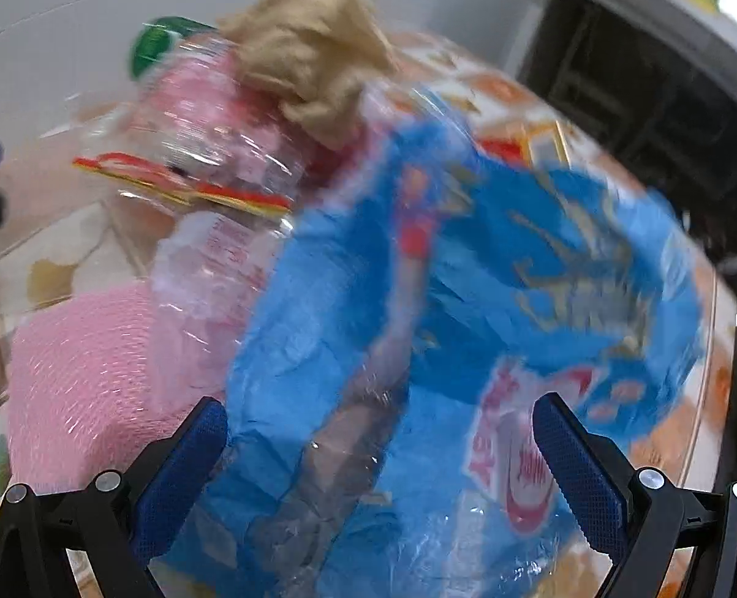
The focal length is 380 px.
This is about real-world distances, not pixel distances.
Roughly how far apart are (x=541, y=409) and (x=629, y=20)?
42.99 inches

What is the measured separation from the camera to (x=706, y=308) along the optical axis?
0.260 meters

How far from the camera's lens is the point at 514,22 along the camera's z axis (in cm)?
76.1

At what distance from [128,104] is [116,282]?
25.3 cm

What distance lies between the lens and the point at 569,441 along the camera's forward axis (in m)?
0.082

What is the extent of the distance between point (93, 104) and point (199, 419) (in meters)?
0.381

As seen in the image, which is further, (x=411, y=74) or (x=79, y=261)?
(x=411, y=74)

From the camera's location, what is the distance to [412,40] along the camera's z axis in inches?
21.68

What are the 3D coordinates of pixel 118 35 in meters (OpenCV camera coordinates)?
(-0.251, -0.258, 0.241)

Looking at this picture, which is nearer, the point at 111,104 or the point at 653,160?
the point at 111,104

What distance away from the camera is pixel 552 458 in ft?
0.299

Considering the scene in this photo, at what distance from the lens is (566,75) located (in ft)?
3.567

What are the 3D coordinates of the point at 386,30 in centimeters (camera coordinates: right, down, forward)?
(2.6, -44.8, 51.3)

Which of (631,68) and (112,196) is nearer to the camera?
(112,196)

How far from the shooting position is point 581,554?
13.7 centimetres

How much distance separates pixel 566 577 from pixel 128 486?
0.191m

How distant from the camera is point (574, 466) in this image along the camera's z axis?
77 mm

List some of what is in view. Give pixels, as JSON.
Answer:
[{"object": "crumpled blue plastic bag", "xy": [434, 324]}]
